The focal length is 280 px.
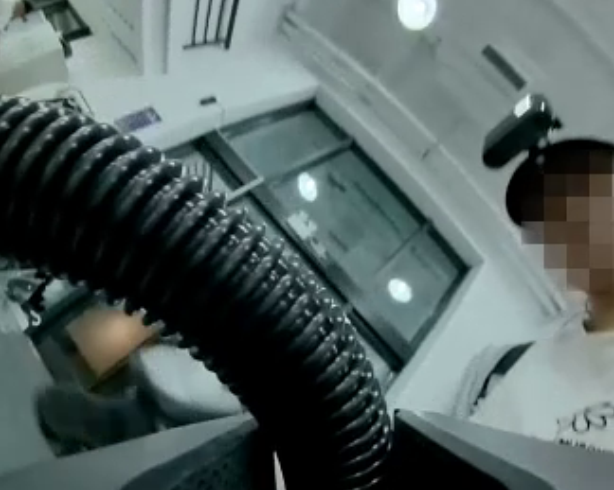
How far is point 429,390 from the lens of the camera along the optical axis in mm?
2370

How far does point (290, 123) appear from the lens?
3937 mm

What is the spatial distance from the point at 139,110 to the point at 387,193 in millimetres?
3161

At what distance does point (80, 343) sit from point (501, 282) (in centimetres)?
463.4

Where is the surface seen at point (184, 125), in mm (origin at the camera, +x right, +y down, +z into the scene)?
(-1316, -1288, 2934)

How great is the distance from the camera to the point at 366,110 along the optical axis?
12.560ft

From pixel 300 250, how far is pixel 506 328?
269.8 centimetres

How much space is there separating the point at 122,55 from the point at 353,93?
10.116ft

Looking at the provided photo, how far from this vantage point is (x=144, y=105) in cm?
284.5

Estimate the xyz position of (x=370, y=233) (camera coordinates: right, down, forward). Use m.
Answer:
(0.772, -0.147, 3.464)

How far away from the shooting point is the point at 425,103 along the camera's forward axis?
3497mm

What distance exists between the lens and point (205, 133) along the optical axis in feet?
10.632

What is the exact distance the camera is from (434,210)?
3.543 meters

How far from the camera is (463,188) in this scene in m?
3.398

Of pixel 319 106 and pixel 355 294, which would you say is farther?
pixel 319 106
